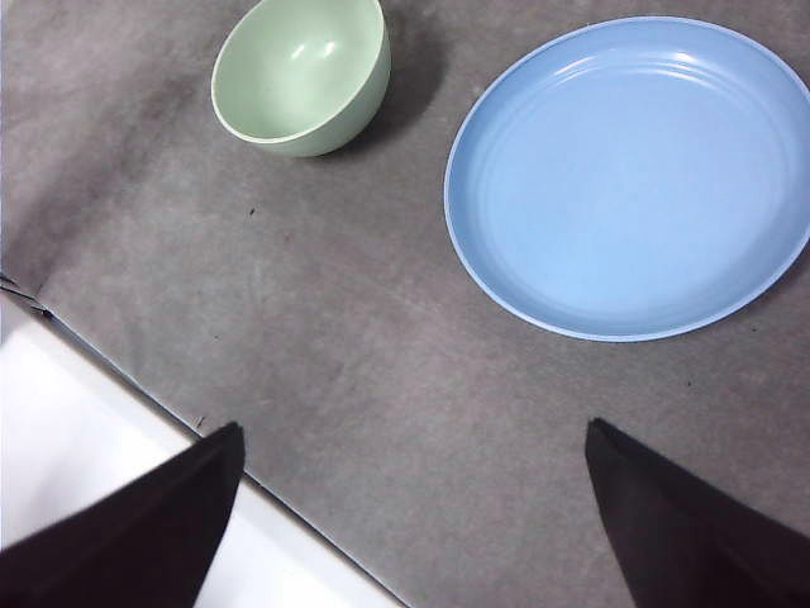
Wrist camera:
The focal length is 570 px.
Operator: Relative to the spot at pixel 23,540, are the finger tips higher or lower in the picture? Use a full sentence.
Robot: The finger tips are higher in the picture.
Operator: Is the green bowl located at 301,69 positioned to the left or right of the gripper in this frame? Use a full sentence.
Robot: The lateral correction needed for the green bowl located at 301,69 is to the left.
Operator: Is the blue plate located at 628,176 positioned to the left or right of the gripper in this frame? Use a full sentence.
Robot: The lateral correction needed for the blue plate located at 628,176 is to the right.
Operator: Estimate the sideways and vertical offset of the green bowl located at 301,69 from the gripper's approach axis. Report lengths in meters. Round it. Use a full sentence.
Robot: To line the gripper up with the green bowl located at 301,69 in its own frame, it should move 0.09 m to the left and 0.08 m up.
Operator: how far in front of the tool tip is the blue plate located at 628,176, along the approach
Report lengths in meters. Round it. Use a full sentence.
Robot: Depth-wise, along the approach, the blue plate located at 628,176 lies in front of the fingers by 0.24 m.
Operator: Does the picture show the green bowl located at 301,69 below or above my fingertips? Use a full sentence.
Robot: In the picture, the green bowl located at 301,69 is above the fingertips.
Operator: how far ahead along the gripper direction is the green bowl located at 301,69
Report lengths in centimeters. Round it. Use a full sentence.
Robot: Moving straight along its axis, the tool tip reaches the level of the green bowl located at 301,69 after 39 cm.
